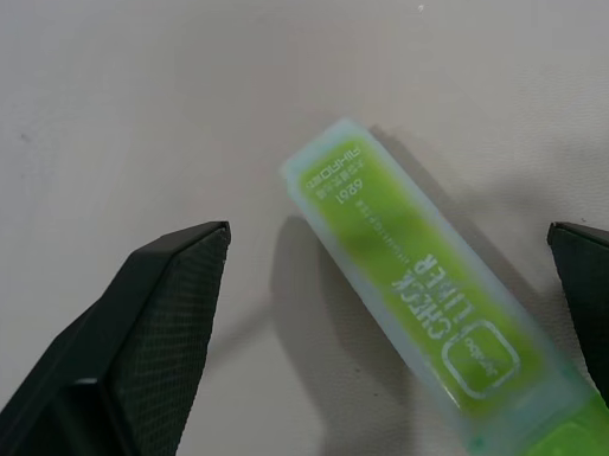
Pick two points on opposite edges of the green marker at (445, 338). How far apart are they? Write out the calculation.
Real span ~ 2.4 cm
Endpoints: (410, 368), (505, 289)
Span in pixels = sqrt((505 - 410)**2 + (368 - 289)**2) = 124 px
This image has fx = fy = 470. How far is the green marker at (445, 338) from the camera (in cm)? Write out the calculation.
Distance = focal length * real span / span in pixels = 470 * 2.4 / 124 = 9.1 cm
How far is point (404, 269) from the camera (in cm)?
9.5
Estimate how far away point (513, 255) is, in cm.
10.7
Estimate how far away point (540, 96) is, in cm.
11.5
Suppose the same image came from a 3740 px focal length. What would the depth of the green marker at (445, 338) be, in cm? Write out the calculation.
Distance = focal length * real span / span in pixels = 3740 * 2.4 / 124 = 72.4 cm
